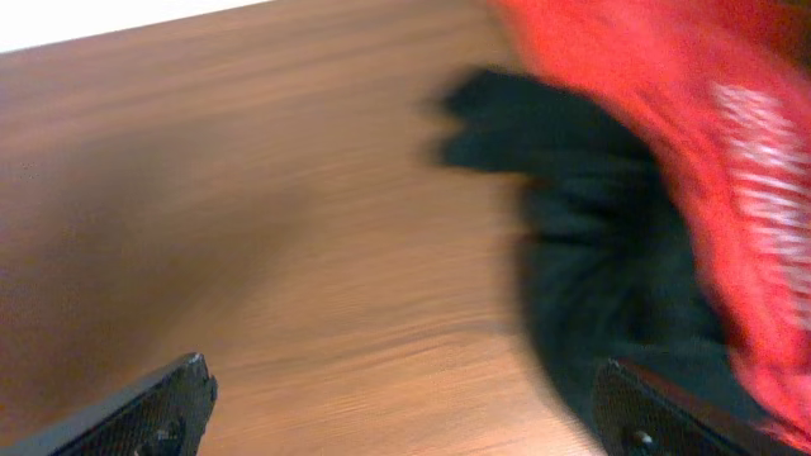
range to the red fabric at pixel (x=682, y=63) from gripper tips (inches): 17.7
